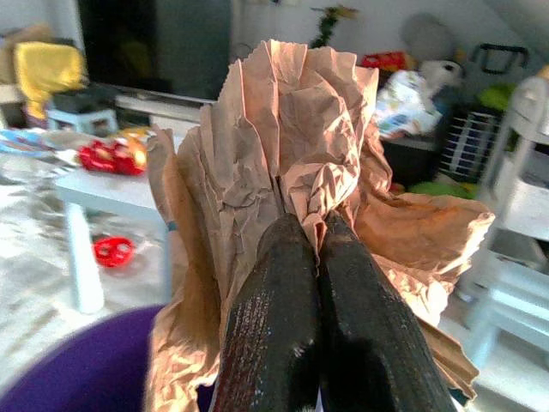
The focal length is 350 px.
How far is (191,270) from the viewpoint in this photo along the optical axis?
118mm

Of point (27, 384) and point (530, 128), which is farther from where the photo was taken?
point (530, 128)

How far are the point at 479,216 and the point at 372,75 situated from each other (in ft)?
0.20

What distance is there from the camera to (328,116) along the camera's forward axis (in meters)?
0.11

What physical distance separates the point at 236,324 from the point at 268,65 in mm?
89

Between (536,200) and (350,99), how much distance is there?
118.8 cm

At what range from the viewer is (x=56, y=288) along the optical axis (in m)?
1.20

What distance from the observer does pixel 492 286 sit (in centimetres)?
100.8

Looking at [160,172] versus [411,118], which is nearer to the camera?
[160,172]

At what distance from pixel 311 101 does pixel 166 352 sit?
92 millimetres

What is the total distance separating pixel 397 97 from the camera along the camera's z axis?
1.32m

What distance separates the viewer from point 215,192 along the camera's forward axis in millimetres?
125

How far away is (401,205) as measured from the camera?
0.13m

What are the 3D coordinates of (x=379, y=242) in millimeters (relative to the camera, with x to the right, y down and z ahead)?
(38, 15, 127)

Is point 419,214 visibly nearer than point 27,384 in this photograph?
Yes

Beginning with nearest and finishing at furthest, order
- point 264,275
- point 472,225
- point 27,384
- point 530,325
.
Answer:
point 264,275, point 472,225, point 27,384, point 530,325

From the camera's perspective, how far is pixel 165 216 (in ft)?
0.42

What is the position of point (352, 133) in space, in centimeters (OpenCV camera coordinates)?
(2.5, -2.3, 11.4)

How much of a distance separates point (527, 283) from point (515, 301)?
0.11 meters

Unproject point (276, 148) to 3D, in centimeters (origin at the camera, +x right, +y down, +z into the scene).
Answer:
(0.0, -1.8, 11.4)

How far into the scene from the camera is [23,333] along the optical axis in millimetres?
1047

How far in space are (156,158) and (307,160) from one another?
6.3 centimetres

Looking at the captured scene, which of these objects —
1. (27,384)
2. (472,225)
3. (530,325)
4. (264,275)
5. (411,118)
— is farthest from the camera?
(411,118)
